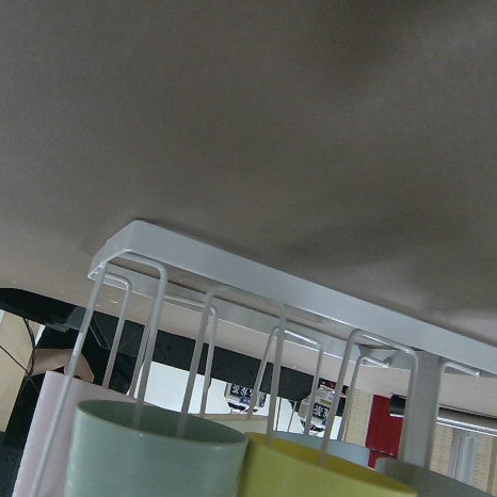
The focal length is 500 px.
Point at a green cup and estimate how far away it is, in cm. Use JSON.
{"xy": [124, 468], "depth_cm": 18.0}
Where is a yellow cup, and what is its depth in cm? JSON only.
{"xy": [283, 477], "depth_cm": 19.5}
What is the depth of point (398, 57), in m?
0.084
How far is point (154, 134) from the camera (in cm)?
13.4
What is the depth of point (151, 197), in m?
0.183
